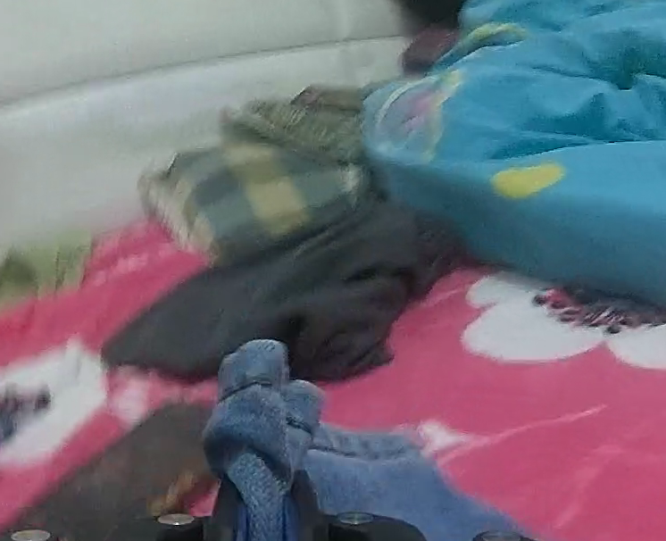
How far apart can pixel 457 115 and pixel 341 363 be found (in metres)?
0.308

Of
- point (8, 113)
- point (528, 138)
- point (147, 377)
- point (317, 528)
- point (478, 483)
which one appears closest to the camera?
point (317, 528)

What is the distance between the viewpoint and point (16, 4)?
757mm

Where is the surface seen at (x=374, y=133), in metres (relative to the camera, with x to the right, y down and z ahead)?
(0.045, -0.146, 0.703)

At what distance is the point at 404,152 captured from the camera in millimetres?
639

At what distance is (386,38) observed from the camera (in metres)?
1.077

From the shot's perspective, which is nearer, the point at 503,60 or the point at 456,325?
the point at 456,325

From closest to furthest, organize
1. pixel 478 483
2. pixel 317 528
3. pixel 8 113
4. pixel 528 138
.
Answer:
pixel 317 528 → pixel 478 483 → pixel 528 138 → pixel 8 113

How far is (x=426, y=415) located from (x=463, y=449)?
0.125ft

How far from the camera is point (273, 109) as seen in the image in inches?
34.22

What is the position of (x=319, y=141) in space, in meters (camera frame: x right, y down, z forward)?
(-0.015, -0.156, 0.803)

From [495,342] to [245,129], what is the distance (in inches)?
20.02

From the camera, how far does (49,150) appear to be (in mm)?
768

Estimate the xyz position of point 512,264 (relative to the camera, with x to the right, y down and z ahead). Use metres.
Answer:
(0.148, -0.007, 0.539)

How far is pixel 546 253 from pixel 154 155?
1.749 feet

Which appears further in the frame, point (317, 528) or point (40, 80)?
point (40, 80)

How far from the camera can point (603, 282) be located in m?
0.465

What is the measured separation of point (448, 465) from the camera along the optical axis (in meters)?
0.295

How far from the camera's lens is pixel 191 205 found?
72.7 cm

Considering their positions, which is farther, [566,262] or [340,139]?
[340,139]

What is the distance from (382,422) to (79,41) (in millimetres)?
695

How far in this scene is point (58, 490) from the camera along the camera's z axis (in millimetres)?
282

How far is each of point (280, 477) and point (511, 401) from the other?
0.265 metres
